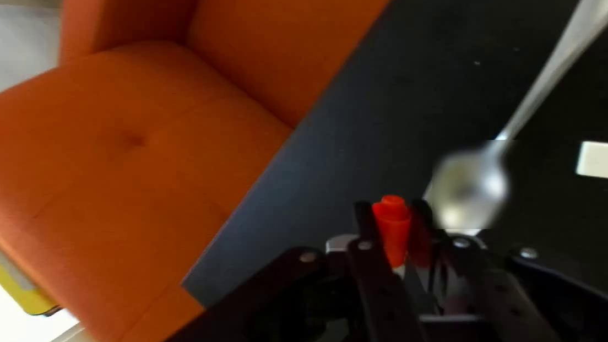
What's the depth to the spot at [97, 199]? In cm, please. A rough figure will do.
54 cm.
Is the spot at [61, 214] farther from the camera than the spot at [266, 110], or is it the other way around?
The spot at [266, 110].
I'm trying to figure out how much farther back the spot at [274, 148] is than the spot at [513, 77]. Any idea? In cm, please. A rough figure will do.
47 cm.
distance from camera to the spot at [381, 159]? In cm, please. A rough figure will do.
27 cm.
